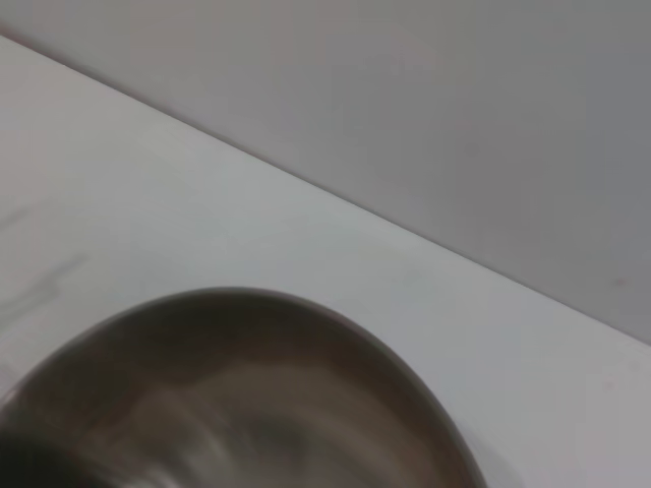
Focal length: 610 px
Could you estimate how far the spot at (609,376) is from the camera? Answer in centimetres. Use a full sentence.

In this image, the depth of the spot at (609,376) is roughly 39.7 centimetres.

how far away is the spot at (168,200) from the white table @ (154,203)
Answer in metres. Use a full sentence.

Going straight from the white table @ (154,203) to the spot at (168,200) covers 0.011 metres.

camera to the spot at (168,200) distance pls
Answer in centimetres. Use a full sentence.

The spot at (168,200) appears at a camera distance of 46.5 centimetres.

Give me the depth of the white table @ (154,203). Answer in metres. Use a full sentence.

From the viewpoint of this photo, the white table @ (154,203) is 0.462 metres away.

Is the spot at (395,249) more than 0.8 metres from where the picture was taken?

Nope.

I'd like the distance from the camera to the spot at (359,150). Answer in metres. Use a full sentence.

The range from the camera to the spot at (359,150) is 0.445 metres.

